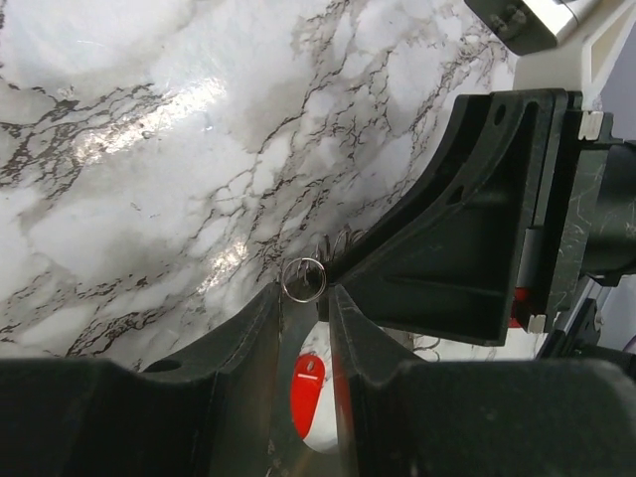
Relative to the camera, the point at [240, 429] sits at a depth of 73 millimeters.
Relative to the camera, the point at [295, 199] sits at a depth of 208 millimeters.
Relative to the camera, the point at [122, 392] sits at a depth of 37 millimeters.
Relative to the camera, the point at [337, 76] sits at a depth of 221 millimeters.
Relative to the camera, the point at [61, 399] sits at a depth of 31 millimeters.
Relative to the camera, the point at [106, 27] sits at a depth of 146 millimeters.
